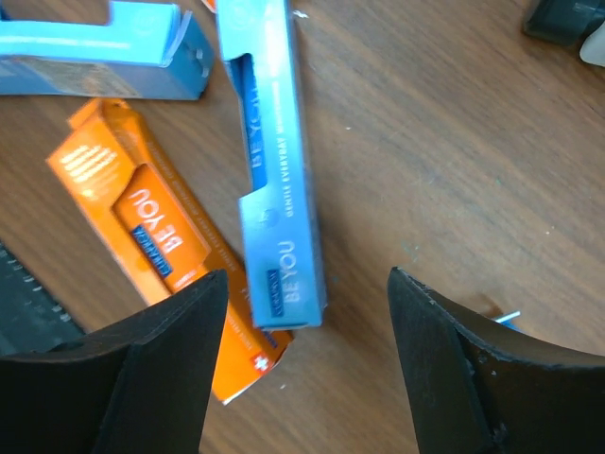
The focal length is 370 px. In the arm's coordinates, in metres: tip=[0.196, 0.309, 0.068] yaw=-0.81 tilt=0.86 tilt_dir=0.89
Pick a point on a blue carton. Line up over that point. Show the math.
Blue carton: at (152, 52)
Where the gripper would land: (313, 270)
Error right in the picture ≈ -0.075 m
Error up in the picture ≈ 0.100 m
Picture right, in the arm's axes = (cos(yaw), sin(yaw)) = (cos(-0.81), sin(-0.81)) = (0.689, -0.724)
Picture up, in the arm's axes = (-sin(yaw), cos(yaw)) = (0.724, 0.689)
Move = error right × picture right + error up × picture up = -0.075 × (0.689, -0.724) + 0.100 × (0.724, 0.689) = (0.021, 0.123) m
Target = tip + move = (0.196, 0.309) + (0.021, 0.123) = (0.217, 0.432) m
Distance to move = √(0.021² + 0.123²) = 0.125 m
Already lined up (within 0.02 m)? 0.125 ≥ 0.02, so no
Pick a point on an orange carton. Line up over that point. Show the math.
Orange carton: at (112, 165)
Where the gripper would land: (313, 270)
Error right in the picture ≈ -0.107 m
Error up in the picture ≈ 0.051 m
Picture right, in the arm's axes = (cos(yaw), sin(yaw)) = (cos(-0.81), sin(-0.81)) = (0.689, -0.724)
Picture up, in the arm's axes = (-sin(yaw), cos(yaw)) = (0.724, 0.689)
Move = error right × picture right + error up × picture up = -0.107 × (0.689, -0.724) + 0.051 × (0.724, 0.689) = (-0.037, 0.113) m
Target = tip + move = (0.196, 0.309) + (-0.037, 0.113) = (0.159, 0.422) m
Distance to move = √((-0.037)² + 0.113²) = 0.119 m
Already lined up (within 0.02 m)? 0.119 ≥ 0.02, so no
